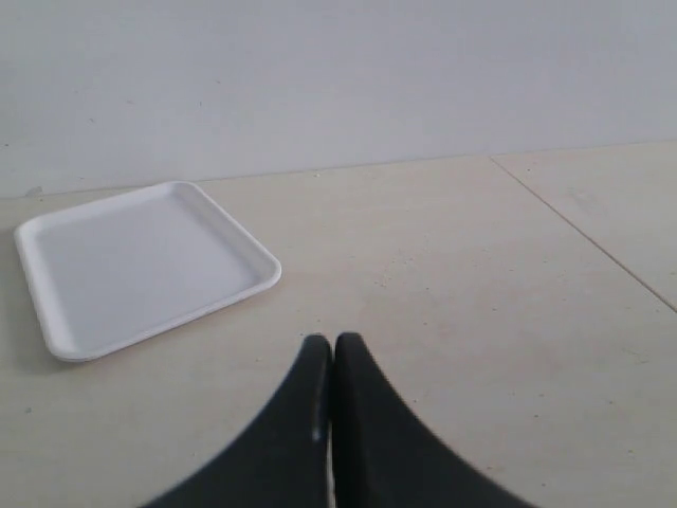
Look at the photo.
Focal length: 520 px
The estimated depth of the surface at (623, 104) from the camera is 743 mm.
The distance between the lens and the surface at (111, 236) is 555 mm.
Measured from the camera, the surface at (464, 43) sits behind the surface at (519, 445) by 322 mm.
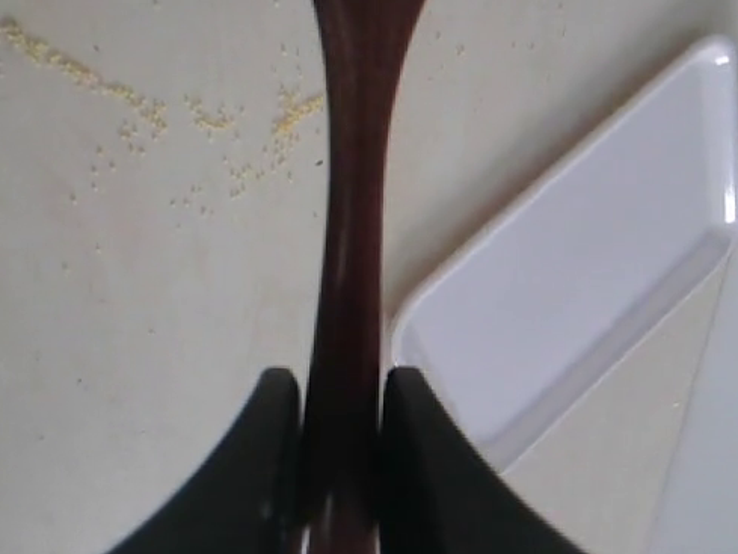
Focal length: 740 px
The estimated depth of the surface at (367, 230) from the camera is 105 mm.
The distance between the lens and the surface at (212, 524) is 76 mm.
